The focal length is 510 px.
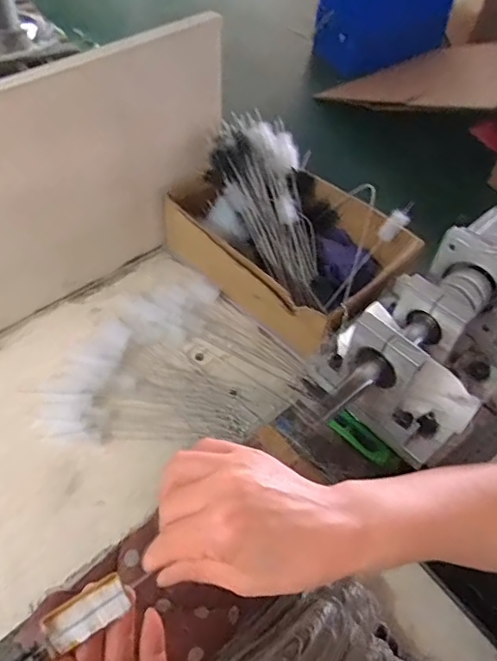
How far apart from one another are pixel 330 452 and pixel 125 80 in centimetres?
45.2

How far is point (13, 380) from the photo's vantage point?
560 mm

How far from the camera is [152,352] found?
60.5cm

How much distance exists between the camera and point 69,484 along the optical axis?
19.98 inches

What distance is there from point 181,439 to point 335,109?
2.191 metres

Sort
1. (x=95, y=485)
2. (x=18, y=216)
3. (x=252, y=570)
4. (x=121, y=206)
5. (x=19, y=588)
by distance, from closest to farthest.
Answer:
(x=252, y=570), (x=19, y=588), (x=95, y=485), (x=18, y=216), (x=121, y=206)

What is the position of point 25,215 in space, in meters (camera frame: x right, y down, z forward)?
(-0.262, -0.136, 0.583)

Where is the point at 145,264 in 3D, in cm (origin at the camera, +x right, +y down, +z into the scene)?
(-14.3, -9.3, 69.8)

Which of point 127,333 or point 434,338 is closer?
point 434,338

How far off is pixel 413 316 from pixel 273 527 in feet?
0.866

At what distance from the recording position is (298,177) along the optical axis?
2.223 ft

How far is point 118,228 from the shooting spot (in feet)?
2.167

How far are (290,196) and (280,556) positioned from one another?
0.485m

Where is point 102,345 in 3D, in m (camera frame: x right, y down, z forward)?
(-0.169, 0.016, 0.582)

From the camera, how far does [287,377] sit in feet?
1.968

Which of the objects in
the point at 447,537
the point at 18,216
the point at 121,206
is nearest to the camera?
the point at 447,537

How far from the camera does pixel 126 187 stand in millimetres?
638

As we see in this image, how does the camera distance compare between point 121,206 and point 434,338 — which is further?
point 121,206

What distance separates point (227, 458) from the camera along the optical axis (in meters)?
0.308

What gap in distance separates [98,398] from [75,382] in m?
0.031

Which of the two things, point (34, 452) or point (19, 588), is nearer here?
point (19, 588)

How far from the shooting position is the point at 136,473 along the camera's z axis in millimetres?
520

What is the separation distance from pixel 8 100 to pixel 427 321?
1.535 ft
